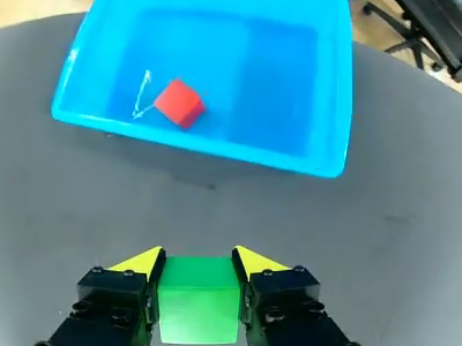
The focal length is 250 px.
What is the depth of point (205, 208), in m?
0.216
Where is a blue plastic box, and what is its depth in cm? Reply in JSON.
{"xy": [258, 37], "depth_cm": 22.1}
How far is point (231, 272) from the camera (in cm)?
10.1
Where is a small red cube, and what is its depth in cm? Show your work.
Pixel: (178, 100)
Endpoints: (168, 118), (192, 90)
Apparent span = sqrt((192 - 168)^2 + (118 - 90)^2) = 37 px
True span: about 3.0 cm
Depth = focal length * true span / apparent span = 250 * 3.0 / 37 = 20.3 cm
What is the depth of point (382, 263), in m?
0.187
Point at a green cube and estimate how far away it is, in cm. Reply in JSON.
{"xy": [198, 287], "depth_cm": 8.9}
